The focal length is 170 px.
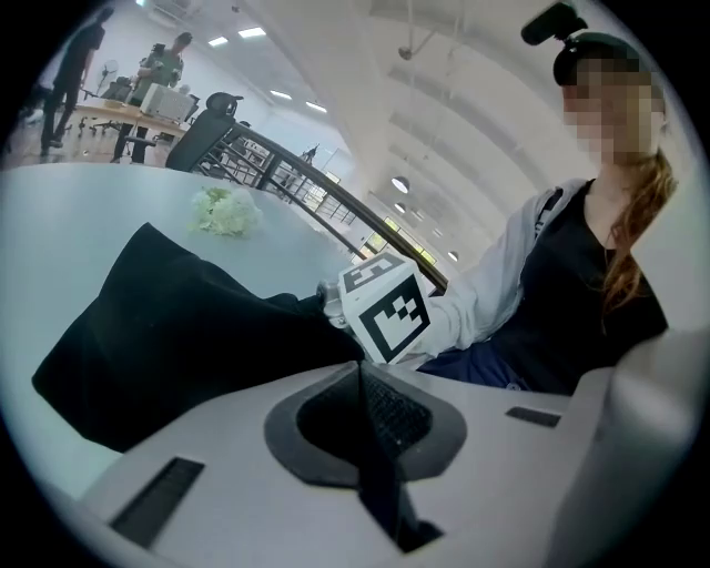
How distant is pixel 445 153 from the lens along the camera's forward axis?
3038 millimetres

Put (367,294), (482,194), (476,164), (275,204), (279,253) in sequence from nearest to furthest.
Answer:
(367,294), (279,253), (275,204), (476,164), (482,194)

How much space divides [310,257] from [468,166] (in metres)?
4.35

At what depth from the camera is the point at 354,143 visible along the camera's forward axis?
3501 mm

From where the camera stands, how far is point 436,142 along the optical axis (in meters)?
2.96

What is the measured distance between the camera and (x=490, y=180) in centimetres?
269.8

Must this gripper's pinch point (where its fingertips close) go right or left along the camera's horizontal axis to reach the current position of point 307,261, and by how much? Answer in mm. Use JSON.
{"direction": "left", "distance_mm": 158}

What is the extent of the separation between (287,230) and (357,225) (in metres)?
6.41

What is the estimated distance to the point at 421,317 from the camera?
129mm

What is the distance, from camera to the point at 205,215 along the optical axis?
263 millimetres

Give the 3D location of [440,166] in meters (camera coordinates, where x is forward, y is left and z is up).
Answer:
(3.445, -2.137, 2.899)

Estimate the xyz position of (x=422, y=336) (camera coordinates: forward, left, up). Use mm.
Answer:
(133, -56, -47)

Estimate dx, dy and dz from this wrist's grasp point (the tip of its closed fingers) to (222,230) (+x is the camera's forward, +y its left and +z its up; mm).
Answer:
(190, 299, 167)

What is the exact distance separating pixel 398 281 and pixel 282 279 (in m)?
0.31

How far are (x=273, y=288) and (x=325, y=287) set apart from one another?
8.04 inches

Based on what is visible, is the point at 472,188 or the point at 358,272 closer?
the point at 358,272

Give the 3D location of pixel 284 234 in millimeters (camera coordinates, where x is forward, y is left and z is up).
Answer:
(541, 246, 165)

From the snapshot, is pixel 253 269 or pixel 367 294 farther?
pixel 253 269

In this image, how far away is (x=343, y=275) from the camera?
0.17 metres

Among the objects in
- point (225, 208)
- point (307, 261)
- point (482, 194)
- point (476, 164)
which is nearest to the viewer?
point (225, 208)

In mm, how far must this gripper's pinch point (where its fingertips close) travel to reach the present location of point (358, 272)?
77

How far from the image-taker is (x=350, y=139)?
3.27 meters

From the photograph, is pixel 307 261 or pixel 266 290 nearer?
pixel 266 290

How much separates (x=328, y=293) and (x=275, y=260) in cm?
30.4

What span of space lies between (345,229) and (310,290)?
21.478ft

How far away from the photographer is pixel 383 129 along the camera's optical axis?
11.661 feet
